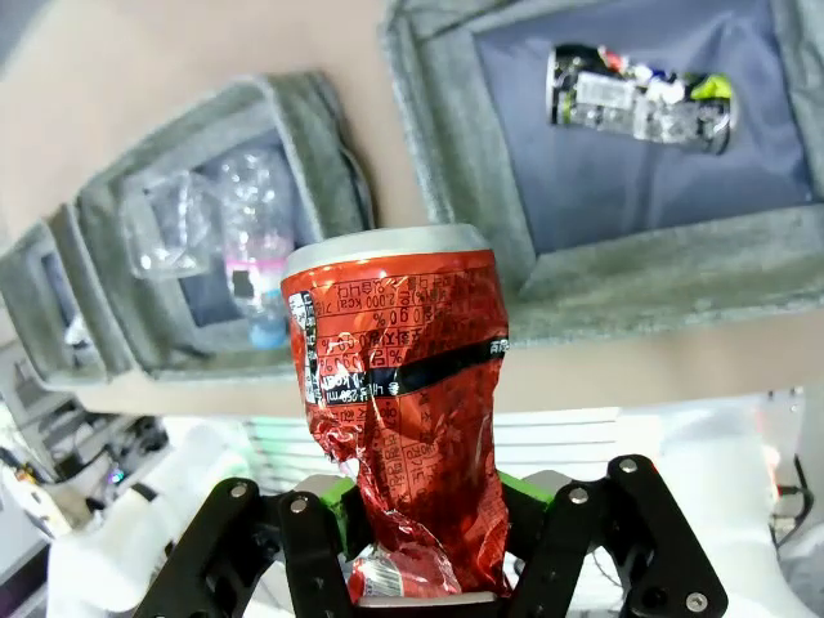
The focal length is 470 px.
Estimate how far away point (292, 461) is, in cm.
74.4
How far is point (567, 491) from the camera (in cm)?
10.7
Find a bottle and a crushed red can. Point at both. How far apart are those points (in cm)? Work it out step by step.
Bottle: at (255, 180), depth: about 37.8 cm
Crushed red can: at (399, 327), depth: about 9.7 cm
Gap across the image: about 17.9 cm
Depth gap = 37.8 - 9.7 = 28.1 cm
Straight-line distance = sqrt(gap across the image^2 + depth gap^2) = sqrt(17.9^2 + 28.1^2) = 33.3 cm
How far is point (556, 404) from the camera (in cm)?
41.6
